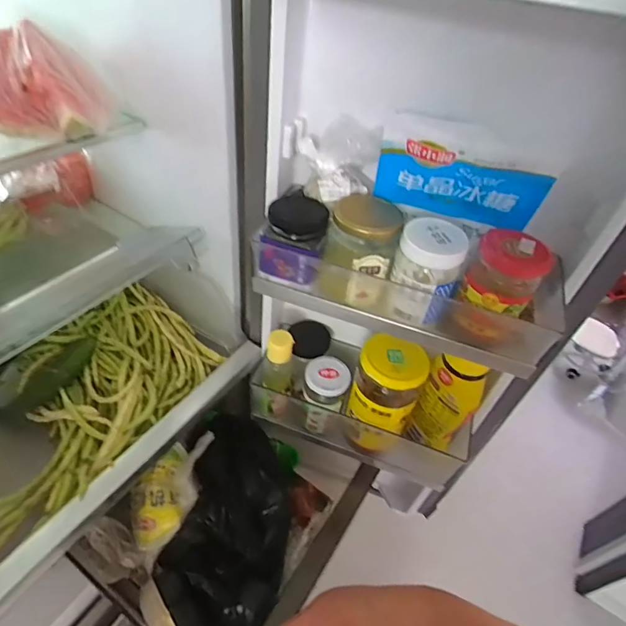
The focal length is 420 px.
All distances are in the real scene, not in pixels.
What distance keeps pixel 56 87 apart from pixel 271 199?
0.228 meters

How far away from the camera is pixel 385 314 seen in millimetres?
424

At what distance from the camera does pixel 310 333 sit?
24.12 inches

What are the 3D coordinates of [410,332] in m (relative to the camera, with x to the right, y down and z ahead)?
(0.096, 0.019, 0.412)

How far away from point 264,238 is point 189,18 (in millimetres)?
247

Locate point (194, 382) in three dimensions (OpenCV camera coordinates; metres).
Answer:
(-0.186, 0.108, 0.654)

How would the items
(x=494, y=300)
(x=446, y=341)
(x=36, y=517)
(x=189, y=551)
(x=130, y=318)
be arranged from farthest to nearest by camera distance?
(x=130, y=318), (x=189, y=551), (x=36, y=517), (x=446, y=341), (x=494, y=300)

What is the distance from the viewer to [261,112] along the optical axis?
0.404 metres

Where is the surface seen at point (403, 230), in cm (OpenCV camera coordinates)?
(8.0, -7.3, 37.0)

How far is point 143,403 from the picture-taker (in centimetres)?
57.5

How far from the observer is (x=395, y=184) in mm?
394

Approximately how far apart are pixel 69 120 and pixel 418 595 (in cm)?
58.2

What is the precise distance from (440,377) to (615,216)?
248mm

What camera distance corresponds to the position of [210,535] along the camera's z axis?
0.602 meters

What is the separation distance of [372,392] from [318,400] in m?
0.077

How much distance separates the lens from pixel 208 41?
43.3 cm

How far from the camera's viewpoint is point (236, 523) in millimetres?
623

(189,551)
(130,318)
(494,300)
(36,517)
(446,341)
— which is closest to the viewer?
(494,300)

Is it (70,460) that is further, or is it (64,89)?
(70,460)

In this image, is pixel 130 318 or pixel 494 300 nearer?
pixel 494 300

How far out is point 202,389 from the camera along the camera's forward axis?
629mm

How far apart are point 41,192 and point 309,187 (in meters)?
0.434

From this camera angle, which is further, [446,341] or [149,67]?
[149,67]
